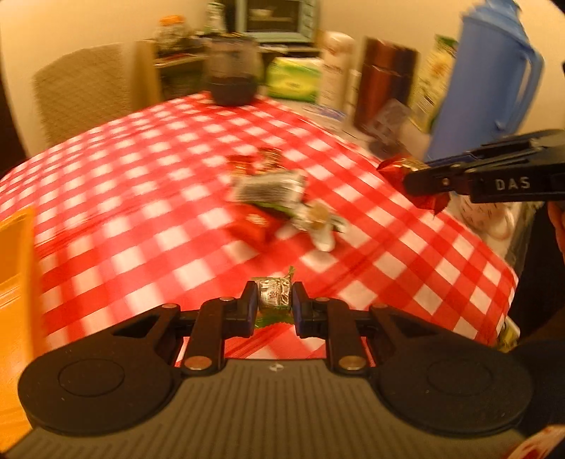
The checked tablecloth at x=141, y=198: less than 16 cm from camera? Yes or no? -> no
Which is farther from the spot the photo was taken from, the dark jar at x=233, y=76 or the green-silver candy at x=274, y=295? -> the dark jar
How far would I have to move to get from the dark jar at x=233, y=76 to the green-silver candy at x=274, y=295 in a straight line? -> approximately 51.5 cm
